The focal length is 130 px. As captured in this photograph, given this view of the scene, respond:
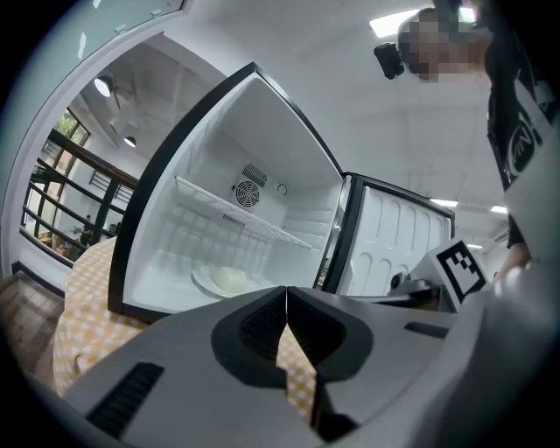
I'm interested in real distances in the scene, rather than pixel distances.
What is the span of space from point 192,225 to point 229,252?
13.9cm

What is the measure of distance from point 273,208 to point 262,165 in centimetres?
15.9

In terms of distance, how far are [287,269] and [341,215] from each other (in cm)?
23.5

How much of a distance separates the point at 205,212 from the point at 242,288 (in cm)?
22.5

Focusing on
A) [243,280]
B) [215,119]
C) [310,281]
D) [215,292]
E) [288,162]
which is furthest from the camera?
[288,162]

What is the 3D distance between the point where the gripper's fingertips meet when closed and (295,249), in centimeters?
31.2

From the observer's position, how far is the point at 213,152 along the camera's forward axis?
32.7cm

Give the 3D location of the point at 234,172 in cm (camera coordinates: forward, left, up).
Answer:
(37.6, 14.5, 15.5)

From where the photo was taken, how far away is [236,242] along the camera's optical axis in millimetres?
407

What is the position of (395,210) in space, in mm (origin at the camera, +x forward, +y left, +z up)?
(324, -340, 39)

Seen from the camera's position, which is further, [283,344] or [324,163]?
[324,163]

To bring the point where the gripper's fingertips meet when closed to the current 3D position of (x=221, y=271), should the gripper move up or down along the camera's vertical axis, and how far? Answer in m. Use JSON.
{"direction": "down", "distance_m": 0.054}

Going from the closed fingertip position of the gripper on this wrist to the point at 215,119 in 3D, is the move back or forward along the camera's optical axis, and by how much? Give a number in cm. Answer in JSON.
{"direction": "forward", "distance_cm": 5.6}

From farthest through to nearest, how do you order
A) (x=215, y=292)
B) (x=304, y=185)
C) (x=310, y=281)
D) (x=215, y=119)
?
(x=304, y=185) → (x=310, y=281) → (x=215, y=292) → (x=215, y=119)

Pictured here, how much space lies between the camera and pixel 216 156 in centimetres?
33.4

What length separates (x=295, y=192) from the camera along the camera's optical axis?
521 mm

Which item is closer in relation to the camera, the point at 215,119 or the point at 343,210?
the point at 215,119

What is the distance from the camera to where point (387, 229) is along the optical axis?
317mm

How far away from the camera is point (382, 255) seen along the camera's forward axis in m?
0.30

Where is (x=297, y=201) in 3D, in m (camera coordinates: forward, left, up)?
(0.497, -0.062, 0.083)

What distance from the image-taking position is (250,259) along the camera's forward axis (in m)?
0.44

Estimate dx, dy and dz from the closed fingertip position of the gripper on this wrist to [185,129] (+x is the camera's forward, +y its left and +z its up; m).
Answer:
(0.012, 0.127, 0.170)

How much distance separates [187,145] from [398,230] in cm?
50.3

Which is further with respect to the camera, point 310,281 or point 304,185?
point 304,185

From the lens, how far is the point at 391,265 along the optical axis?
29.1cm

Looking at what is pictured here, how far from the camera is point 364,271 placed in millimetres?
305

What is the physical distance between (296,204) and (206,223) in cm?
31.6
